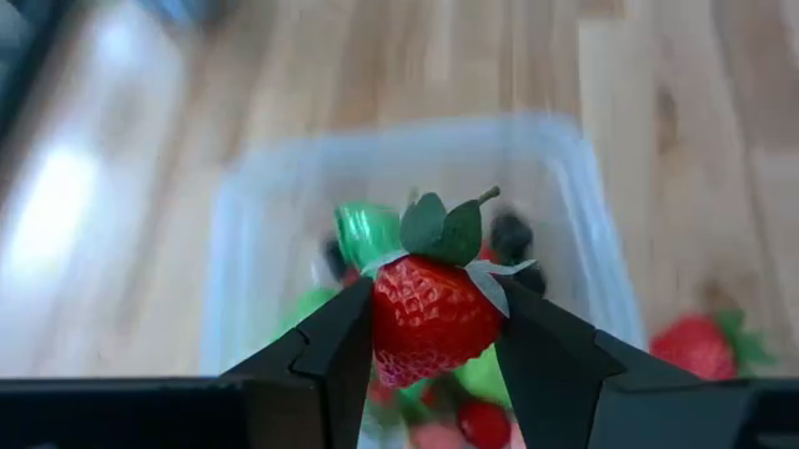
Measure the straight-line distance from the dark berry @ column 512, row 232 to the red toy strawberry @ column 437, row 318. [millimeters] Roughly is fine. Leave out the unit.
156
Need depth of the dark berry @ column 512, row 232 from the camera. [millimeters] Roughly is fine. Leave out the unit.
232
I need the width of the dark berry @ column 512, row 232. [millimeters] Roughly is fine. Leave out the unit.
27
